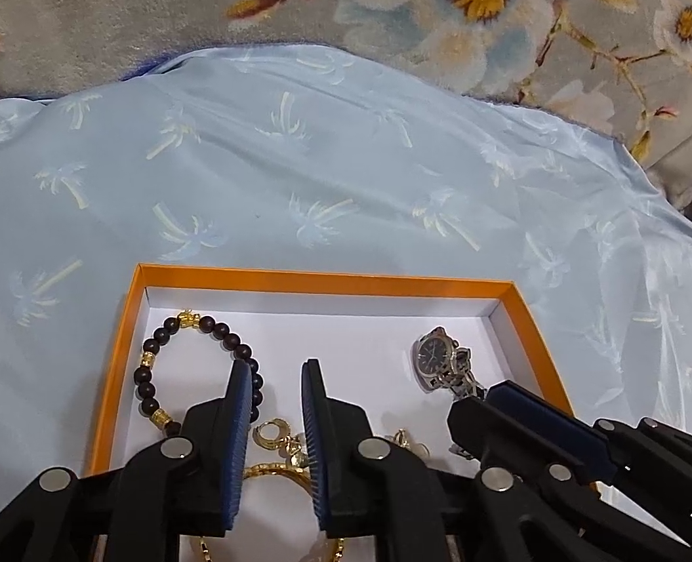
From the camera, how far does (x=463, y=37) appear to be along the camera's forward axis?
32.3cm

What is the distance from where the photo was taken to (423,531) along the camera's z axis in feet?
0.194

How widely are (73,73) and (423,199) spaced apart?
32.8 cm

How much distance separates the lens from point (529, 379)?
0.660ft

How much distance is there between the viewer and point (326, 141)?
0.281m

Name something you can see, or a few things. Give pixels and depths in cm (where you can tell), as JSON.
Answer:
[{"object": "dark bead bracelet", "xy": [171, 329]}, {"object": "silver watch", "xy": [437, 355], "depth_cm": 19.9}, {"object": "orange-rimmed tray", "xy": [322, 281], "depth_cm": 19.7}]

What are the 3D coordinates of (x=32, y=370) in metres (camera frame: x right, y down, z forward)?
(-0.145, 0.045, 0.144)

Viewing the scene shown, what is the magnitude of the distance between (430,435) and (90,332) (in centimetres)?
17.3

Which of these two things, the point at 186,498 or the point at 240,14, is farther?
the point at 240,14

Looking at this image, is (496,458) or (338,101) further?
(338,101)

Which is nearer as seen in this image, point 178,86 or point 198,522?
point 198,522

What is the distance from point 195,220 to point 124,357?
110mm

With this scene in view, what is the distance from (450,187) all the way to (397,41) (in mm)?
155

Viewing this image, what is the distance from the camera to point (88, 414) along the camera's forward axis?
5.61 inches

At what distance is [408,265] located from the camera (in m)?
0.253

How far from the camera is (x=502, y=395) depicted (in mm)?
141

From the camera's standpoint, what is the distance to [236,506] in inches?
2.87

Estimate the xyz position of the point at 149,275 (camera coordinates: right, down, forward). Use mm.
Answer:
(-91, -2, 173)
